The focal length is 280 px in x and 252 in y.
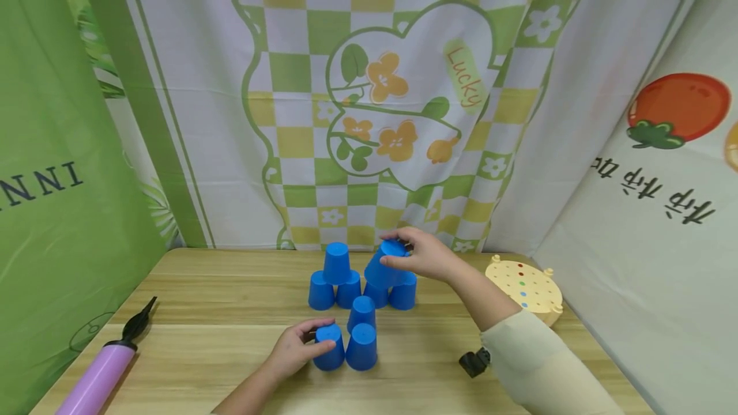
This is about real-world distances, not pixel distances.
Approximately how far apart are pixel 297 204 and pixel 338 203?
0.10 m

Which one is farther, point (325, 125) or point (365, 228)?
point (365, 228)

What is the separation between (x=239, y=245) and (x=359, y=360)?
476mm

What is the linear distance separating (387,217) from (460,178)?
0.20 meters

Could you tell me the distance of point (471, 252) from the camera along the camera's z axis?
0.80 metres

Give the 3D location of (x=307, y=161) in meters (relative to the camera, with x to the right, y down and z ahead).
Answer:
(-0.125, -0.110, 0.607)

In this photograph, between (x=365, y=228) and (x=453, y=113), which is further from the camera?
(x=365, y=228)

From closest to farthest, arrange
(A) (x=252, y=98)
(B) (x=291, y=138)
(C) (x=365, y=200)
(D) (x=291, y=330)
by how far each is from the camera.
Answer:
1. (D) (x=291, y=330)
2. (A) (x=252, y=98)
3. (B) (x=291, y=138)
4. (C) (x=365, y=200)

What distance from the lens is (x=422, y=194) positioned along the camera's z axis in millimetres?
670

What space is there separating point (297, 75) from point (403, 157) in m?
0.28

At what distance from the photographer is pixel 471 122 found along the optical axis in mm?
528

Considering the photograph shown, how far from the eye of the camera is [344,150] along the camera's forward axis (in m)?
0.59

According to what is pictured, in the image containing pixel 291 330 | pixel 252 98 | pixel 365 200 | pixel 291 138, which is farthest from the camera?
pixel 365 200

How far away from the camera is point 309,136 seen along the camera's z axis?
57.8 cm

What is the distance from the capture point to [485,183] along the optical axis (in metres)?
0.65

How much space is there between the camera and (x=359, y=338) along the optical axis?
48.1 cm

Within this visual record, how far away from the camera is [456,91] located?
50.9 cm

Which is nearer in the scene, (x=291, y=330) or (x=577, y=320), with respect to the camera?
(x=291, y=330)

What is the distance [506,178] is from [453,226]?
0.19m

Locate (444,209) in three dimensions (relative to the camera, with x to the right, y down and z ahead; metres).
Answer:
(0.205, 0.006, 0.715)

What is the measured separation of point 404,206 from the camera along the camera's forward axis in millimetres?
664

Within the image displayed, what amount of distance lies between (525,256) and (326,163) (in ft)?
2.12

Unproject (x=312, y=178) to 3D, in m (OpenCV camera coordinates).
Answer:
(-0.117, -0.072, 0.623)
